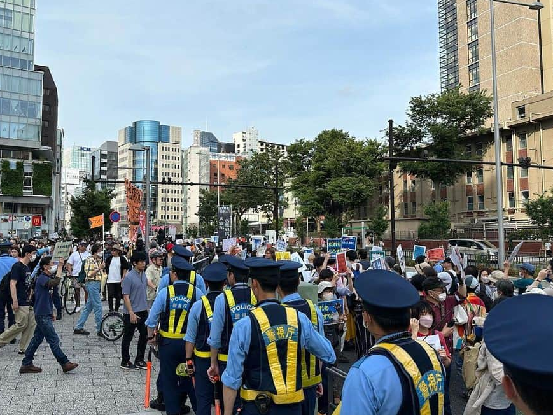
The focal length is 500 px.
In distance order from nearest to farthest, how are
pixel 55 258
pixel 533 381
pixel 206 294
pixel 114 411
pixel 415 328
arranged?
1. pixel 533 381
2. pixel 415 328
3. pixel 206 294
4. pixel 114 411
5. pixel 55 258

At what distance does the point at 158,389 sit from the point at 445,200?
51256mm

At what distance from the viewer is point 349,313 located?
987cm

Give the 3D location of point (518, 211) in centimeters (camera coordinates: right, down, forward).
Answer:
(2266, 37, 4828)

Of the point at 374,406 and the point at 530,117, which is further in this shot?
the point at 530,117

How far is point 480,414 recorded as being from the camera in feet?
15.9

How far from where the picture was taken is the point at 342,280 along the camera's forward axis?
988 centimetres

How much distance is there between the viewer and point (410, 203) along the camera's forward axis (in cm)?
6380

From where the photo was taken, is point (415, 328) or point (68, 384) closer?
point (415, 328)

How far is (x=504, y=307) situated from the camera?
173 cm

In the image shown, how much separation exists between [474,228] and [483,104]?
40.0 feet

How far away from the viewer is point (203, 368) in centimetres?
524

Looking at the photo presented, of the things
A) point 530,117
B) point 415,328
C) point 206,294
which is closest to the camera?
point 415,328

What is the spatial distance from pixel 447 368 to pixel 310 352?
9.14 feet

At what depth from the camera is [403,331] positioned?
2.68 meters

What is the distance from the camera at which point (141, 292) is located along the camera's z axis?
8.49 metres

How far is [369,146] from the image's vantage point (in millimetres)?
56955

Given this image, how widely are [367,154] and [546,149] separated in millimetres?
17237

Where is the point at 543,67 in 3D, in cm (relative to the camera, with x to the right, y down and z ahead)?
(2947, -1548, 5680)

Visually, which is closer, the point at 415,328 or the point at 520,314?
the point at 520,314

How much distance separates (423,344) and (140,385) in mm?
5854

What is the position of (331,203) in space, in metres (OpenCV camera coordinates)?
(6.34, -0.49, 58.37)

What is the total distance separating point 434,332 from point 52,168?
79123 millimetres
